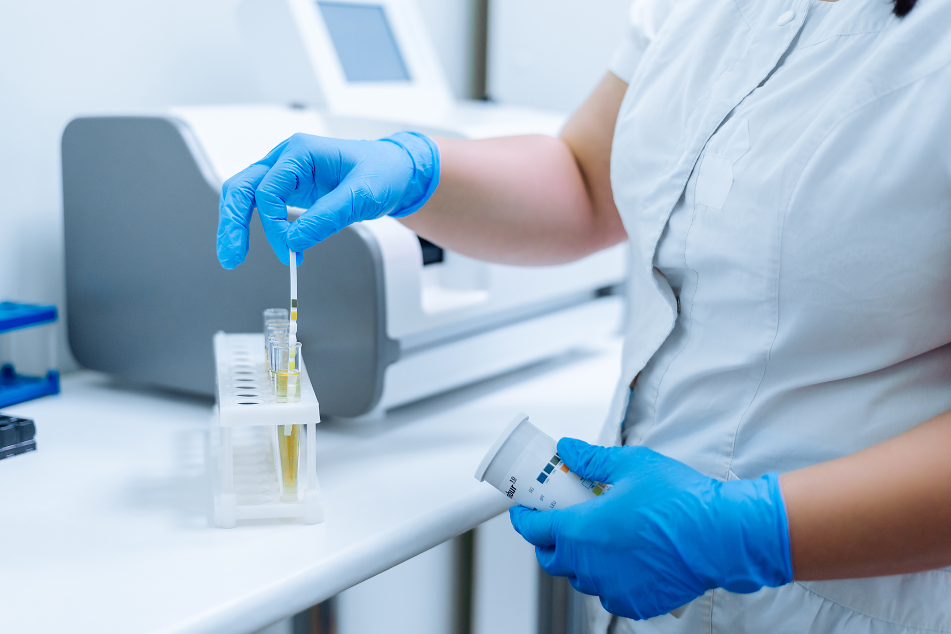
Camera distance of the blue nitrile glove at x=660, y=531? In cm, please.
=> 84.8 cm
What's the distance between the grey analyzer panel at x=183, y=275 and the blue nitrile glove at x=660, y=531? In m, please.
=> 0.547 m
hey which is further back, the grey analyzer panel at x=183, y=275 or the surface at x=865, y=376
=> the grey analyzer panel at x=183, y=275
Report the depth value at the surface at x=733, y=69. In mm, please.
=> 952 mm
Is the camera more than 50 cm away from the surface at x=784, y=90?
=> yes
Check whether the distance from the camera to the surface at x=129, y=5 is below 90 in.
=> yes
